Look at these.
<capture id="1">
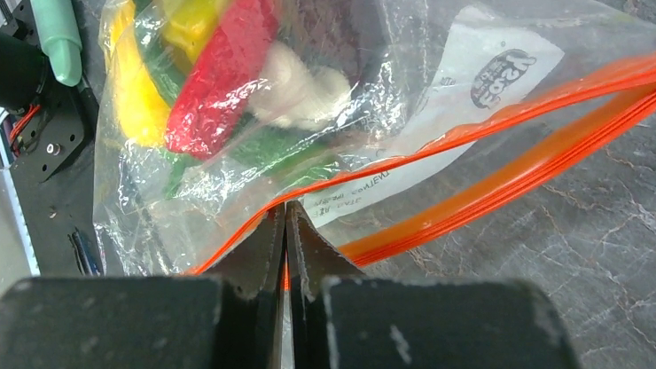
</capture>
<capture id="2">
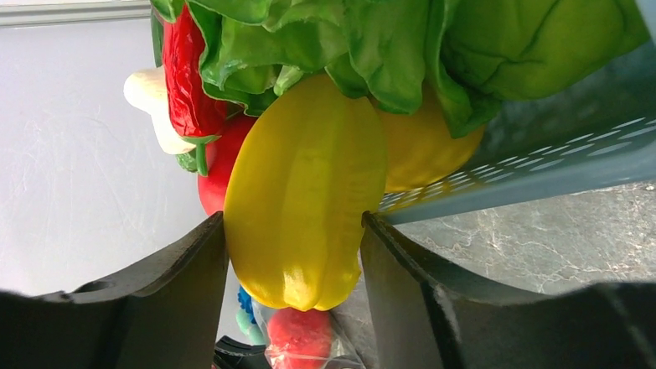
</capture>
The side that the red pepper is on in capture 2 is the left.
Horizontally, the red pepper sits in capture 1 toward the left.
